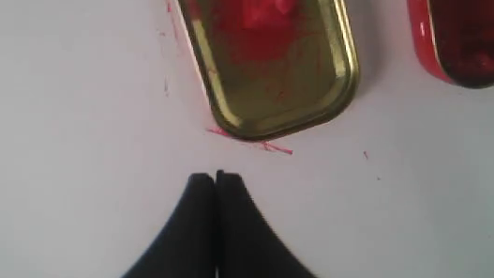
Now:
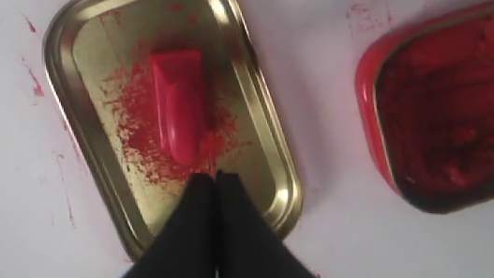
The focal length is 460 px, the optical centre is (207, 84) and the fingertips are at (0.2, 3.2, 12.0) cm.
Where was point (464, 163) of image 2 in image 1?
[492, 53]
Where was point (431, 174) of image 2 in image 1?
[465, 60]
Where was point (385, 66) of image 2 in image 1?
out of view
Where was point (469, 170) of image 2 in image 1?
out of view
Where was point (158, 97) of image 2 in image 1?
out of view
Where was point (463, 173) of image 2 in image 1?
[492, 60]
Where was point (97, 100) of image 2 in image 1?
out of view
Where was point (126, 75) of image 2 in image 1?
out of view
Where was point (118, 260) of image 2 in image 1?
[202, 132]
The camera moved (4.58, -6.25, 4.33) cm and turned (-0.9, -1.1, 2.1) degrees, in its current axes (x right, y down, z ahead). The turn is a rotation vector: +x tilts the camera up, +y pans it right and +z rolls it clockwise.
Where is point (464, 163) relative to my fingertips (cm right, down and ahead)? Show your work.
In image 1: (492, 53)
Lens distortion: small
With the camera's turn undone = (492, 53) rotated by (0.9, 1.1, -2.1) degrees = (503, 35)
Disparity in y = 35 − 163 = -128 px
Pixels from centre = 35 − 84 = -49 px
Depth = (focal length × move down − pixels from centre × move ahead) / disparity = (460 × (-6.25) − (-49) × 4.33) / (-128) = (-2875 − (-212.17)) / (-128) = -2662.83 / (-128) = 20.8 cm
Right of the camera ≈ 11.4 cm
Down from the camera ≈ 3.6 cm
From the fingertips = (right, down, depth) − fingertips = (11.4, 3.6, 20.8) − (0.2, 3.2, 12.0) = (11.2, 0.4, 8.8) cm
Would the fingertips close on that exact spot? no
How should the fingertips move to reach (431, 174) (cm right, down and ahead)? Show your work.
In image 1: (465, 60)
Lens distortion: small
With the camera's turn undone = (465, 60) rotated by (0.9, 1.1, -2.1) degrees = (476, 43)
Disparity in y = 43 − 174 = -131 px
Pixels from centre = 43 − 84 = -41 px
Depth = (focal length × move down − pixels from centre × move ahead) / disparity = (460 × (-6.25) − (-41) × 4.33) / (-131) = (-2875 − (-177.53)) / (-131) = -2697.47 / (-131) = 20.6 cm
Right of the camera = (x − centre x) × depth / focal length = (431 − 207) × 20.6 / 460 = 10.0 cm
Down from the camera = (y − centre y) × depth / focal length = (174 − 84) × 20.6 / 460 = 4.0 cm
From the fingertips = (right, down, depth) − fingertips = (10.0, 4.0, 20.6) − (0.2, 3.2, 12.0) = (9.8, 0.8, 8.6) cm
Would the fingertips close on that exact spot? no
